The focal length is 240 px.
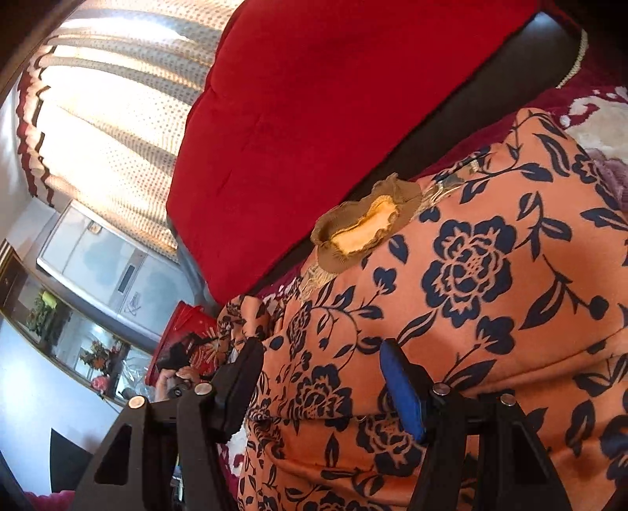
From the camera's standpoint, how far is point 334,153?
331 millimetres

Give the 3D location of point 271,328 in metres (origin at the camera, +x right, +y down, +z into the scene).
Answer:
(-0.073, 0.082, 0.371)

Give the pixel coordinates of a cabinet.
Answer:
(98, 267)

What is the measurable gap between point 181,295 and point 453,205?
141.8 cm

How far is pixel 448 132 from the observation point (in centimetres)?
22.1

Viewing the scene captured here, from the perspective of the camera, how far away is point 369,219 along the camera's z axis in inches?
10.06

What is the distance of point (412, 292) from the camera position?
0.530ft

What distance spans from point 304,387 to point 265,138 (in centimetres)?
41.7

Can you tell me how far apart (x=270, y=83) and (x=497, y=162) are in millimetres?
394

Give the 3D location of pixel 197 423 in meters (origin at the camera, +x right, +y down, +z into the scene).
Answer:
(-0.036, 0.044, 0.056)

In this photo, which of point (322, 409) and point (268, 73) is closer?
point (322, 409)

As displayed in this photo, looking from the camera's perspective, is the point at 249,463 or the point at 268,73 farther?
the point at 268,73

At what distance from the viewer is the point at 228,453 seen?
0.318 m

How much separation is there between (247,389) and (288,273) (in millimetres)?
402

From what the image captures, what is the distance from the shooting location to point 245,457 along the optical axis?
0.267 m

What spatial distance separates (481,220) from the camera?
0.133 m

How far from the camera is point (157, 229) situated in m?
1.128

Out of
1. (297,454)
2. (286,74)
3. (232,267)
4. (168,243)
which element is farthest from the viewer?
(168,243)
